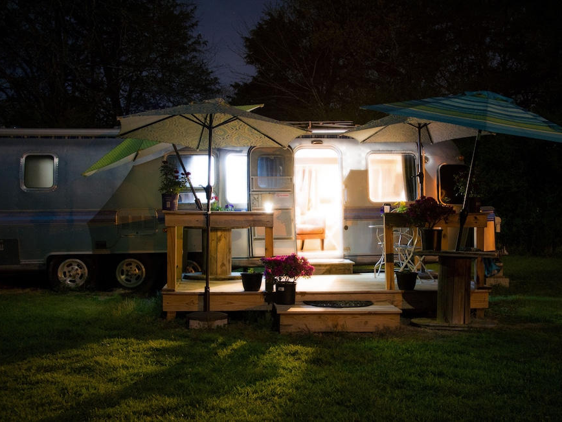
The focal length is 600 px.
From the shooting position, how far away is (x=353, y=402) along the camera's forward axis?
3913 mm

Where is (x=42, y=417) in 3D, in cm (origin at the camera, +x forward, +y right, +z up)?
(371, -147, -127)

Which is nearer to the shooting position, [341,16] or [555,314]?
[555,314]

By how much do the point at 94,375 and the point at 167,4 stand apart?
54.6ft

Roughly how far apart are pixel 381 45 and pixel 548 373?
16.6m

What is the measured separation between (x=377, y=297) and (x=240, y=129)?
260 cm

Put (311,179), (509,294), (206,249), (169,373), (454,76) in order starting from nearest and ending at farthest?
1. (169,373)
2. (206,249)
3. (509,294)
4. (311,179)
5. (454,76)

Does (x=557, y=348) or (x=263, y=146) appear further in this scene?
(x=263, y=146)

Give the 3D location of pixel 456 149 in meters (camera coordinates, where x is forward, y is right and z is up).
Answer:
(9.92, 2.93, 1.03)

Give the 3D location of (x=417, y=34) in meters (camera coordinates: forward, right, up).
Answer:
(19.46, 4.48, 5.78)

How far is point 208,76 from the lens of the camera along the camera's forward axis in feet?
67.2

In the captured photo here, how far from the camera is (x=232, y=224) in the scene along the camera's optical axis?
6.91 metres

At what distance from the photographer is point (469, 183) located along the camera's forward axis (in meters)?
6.52

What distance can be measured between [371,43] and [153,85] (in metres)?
7.17

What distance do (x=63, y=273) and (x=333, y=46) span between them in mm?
13496

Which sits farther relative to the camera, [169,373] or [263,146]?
[263,146]

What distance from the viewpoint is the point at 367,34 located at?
1968 cm

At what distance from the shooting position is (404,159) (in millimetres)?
9588

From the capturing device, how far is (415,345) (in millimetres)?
5457

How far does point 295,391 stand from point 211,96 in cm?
1799

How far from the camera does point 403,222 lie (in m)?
6.71

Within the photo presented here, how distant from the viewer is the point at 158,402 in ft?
12.9

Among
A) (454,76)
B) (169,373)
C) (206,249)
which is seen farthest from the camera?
(454,76)
